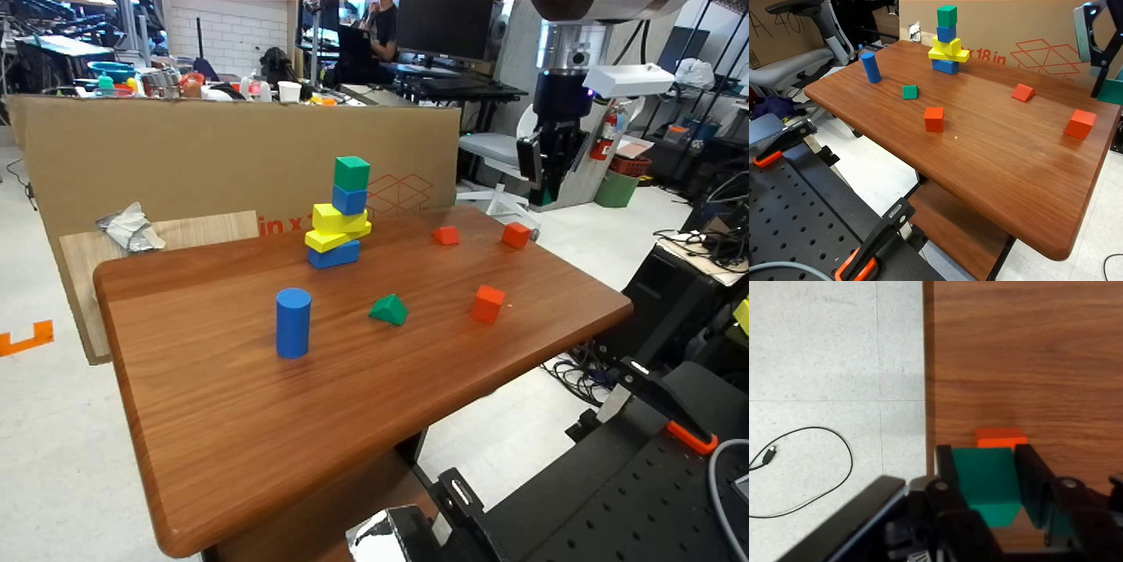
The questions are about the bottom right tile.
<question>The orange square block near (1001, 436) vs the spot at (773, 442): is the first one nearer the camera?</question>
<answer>Yes.</answer>
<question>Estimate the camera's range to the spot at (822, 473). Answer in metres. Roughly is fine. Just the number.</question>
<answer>1.08</answer>
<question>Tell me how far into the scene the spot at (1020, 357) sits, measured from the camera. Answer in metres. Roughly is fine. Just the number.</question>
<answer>0.23</answer>
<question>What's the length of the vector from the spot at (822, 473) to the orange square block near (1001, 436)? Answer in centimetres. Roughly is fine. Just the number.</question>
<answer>94</answer>
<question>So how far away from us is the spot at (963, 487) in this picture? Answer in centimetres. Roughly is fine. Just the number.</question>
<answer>16</answer>
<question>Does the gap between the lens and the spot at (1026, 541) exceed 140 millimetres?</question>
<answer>Yes.</answer>
